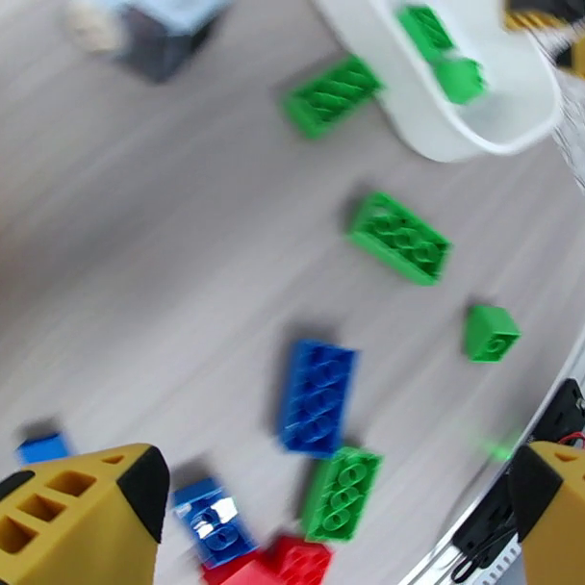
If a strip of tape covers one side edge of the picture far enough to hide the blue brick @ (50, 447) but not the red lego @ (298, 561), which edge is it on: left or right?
left
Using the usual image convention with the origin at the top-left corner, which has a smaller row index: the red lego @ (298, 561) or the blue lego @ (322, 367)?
the blue lego
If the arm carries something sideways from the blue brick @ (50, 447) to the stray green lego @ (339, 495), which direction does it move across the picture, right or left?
right
